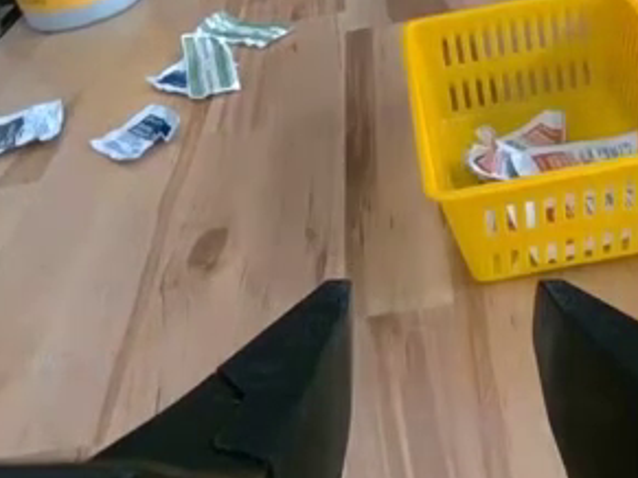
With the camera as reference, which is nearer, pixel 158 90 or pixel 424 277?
pixel 424 277

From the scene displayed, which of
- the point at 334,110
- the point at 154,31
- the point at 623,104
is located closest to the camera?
the point at 623,104

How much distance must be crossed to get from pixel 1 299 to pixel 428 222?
20.2 centimetres

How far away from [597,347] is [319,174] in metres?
0.29

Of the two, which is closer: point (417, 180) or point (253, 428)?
point (253, 428)

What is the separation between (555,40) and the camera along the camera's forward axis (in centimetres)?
35.1

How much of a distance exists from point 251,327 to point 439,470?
101 millimetres

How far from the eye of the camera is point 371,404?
0.25 meters

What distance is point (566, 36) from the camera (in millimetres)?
349

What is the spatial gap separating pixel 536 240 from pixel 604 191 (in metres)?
0.03

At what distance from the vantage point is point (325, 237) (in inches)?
12.97

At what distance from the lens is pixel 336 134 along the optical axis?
1.297ft

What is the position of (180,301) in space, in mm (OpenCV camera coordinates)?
(-59, 26, 319)

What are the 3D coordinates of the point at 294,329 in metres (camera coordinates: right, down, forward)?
(-0.003, 0.011, 0.089)

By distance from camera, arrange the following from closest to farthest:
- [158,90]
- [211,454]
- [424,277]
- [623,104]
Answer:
[211,454]
[424,277]
[623,104]
[158,90]

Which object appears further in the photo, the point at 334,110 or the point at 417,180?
the point at 334,110

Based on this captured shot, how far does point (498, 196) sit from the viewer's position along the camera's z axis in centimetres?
24.3

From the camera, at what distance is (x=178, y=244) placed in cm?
35.1

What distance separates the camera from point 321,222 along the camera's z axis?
339mm

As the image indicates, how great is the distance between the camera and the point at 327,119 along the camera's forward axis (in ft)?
1.35

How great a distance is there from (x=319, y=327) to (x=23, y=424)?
23.5 cm

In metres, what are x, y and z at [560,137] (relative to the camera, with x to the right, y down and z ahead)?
(0.117, -0.049, 0.337)
